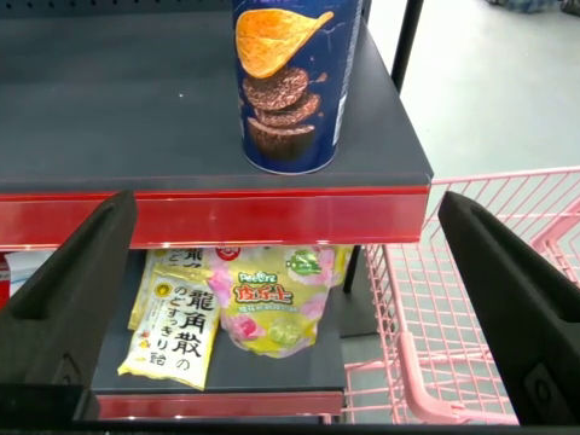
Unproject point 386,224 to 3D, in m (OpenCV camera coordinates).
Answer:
(0.063, 0.004, 0.280)

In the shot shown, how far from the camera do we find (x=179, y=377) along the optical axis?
1.882 ft

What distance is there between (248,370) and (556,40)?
277.2cm

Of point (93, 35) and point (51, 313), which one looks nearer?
point (51, 313)

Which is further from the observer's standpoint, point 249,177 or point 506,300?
point 249,177

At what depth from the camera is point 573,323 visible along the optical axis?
8.2 cm

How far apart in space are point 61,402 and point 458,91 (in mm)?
2368

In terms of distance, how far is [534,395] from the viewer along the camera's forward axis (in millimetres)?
86

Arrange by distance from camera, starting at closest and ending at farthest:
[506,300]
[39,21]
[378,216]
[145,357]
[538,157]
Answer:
1. [506,300]
2. [378,216]
3. [39,21]
4. [145,357]
5. [538,157]

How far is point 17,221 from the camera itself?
0.26 m

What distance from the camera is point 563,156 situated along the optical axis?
6.075 ft

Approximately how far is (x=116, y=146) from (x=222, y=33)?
0.700ft

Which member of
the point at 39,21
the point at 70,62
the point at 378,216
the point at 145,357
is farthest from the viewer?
the point at 145,357

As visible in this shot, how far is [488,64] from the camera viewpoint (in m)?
2.31

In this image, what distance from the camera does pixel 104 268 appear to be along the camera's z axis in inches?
3.73

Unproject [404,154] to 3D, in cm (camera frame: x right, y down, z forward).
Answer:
(7.6, -4.4, 28.4)

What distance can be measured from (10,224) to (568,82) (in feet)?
8.64

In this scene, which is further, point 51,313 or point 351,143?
point 351,143

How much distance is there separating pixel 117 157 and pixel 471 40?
2.68 m

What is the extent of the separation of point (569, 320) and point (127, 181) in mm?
241

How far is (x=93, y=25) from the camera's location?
1.470ft

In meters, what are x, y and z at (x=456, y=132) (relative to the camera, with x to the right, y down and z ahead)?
(0.757, -0.395, 1.942)

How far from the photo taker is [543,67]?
2.31 metres
